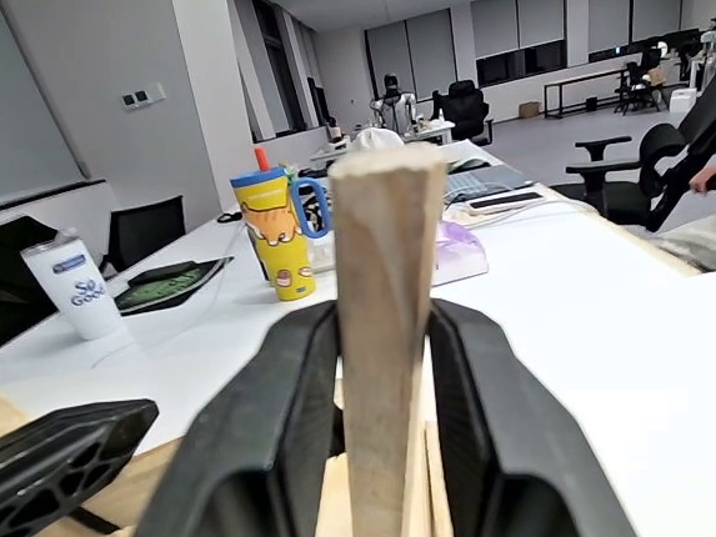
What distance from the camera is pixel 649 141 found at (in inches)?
57.41

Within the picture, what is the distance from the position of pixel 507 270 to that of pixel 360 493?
1.619 ft

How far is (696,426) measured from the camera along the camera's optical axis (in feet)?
0.806

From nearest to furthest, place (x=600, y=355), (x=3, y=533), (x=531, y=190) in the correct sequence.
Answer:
1. (x=3, y=533)
2. (x=600, y=355)
3. (x=531, y=190)

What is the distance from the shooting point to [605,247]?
1.770 ft

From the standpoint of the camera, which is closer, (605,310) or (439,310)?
(439,310)

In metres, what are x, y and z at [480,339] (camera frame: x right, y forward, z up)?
(0.025, 0.075, -0.014)

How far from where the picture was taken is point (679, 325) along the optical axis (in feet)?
1.132

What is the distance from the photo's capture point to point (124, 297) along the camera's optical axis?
0.866 meters

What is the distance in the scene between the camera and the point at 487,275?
55.0cm

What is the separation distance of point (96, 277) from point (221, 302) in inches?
8.55

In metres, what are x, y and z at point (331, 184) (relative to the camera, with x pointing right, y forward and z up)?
(-0.005, 0.080, 0.017)

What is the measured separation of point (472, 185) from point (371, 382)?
1.042 m

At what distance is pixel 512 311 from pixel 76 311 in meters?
0.709

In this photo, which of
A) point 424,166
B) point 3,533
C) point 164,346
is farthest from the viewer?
point 164,346

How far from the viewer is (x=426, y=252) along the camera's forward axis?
8.3 cm

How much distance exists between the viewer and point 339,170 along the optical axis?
8.0 centimetres

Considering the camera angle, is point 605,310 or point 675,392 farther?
point 605,310

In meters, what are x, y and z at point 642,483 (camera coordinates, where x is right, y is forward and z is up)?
(0.178, 0.220, -0.135)

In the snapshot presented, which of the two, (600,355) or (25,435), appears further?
(600,355)

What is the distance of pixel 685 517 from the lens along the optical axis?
19.6 centimetres

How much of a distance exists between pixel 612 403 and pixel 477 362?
0.291 metres

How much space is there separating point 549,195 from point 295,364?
897 millimetres
